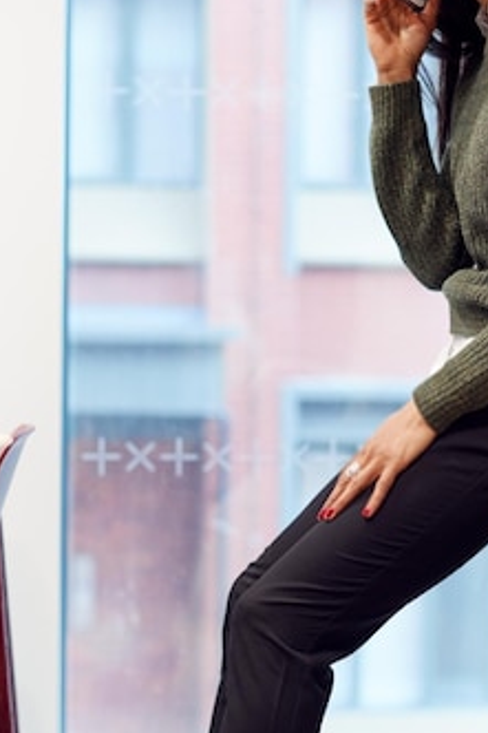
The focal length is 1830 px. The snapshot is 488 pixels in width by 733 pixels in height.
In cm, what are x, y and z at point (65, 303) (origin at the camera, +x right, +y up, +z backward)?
(-33, 12, -340)

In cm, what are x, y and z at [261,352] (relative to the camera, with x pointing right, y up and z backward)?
(4, 3, -365)

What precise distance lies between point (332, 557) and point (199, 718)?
165 cm

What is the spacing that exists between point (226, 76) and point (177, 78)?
0.10m

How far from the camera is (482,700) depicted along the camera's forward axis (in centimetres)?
371

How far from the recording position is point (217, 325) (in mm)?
3642

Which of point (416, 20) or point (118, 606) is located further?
point (118, 606)

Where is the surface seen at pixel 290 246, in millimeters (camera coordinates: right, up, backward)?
(93, 240, -3664)

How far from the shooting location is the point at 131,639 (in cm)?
365

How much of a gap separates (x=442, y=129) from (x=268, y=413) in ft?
4.28

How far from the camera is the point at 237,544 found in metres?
3.66

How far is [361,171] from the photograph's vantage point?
12.1 feet

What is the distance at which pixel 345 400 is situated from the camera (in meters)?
3.66

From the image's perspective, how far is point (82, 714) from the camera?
3.65m

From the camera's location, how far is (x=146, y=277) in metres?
3.63

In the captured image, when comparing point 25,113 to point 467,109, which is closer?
point 467,109

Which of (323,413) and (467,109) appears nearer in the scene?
(467,109)

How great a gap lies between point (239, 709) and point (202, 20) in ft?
6.18

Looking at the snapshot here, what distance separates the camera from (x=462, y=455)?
211cm

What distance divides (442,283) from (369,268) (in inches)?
49.2

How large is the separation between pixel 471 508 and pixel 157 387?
1582 mm
